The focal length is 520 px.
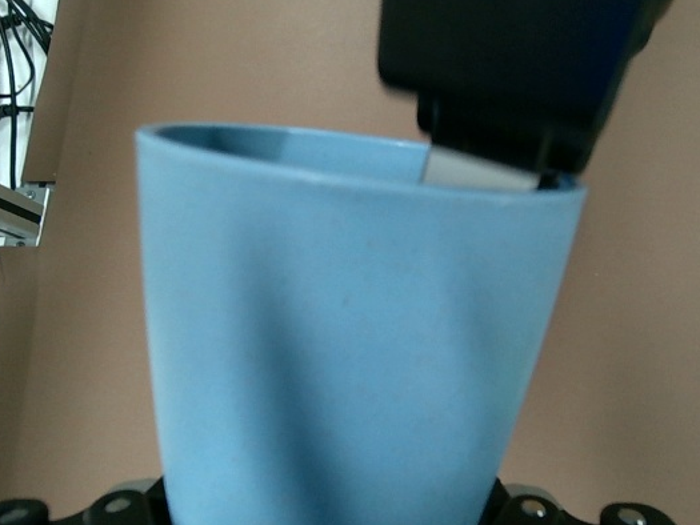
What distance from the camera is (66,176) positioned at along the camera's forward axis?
61.1cm

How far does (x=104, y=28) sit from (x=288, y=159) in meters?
0.661

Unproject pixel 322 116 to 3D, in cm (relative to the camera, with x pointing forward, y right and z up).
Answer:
(58.9, -3.2, 16.7)

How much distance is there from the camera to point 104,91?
2.074ft

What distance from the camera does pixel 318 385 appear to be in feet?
0.250

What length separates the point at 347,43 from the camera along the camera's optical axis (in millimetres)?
607

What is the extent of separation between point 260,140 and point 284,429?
0.217ft

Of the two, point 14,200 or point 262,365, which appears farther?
point 14,200

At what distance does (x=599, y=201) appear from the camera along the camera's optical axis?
536 millimetres

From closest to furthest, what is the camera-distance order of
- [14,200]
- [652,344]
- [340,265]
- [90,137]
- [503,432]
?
[340,265]
[503,432]
[652,344]
[14,200]
[90,137]

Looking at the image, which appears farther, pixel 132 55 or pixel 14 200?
pixel 132 55

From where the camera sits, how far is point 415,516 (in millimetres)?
89

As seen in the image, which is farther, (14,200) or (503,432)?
(14,200)

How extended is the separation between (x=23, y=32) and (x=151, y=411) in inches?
19.88

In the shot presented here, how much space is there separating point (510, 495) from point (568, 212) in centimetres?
7.0

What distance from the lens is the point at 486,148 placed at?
0.294 feet

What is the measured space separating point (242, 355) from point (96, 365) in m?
0.550

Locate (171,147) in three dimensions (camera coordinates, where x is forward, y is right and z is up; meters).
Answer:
(0.070, -0.024, 0.015)

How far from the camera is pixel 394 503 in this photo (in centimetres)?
8.7

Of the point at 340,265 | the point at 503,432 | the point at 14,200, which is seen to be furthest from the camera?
the point at 14,200

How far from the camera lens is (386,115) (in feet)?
1.902

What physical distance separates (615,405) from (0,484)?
2.026 ft

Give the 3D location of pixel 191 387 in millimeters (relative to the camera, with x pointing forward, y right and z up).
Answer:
(83, -25, -20)
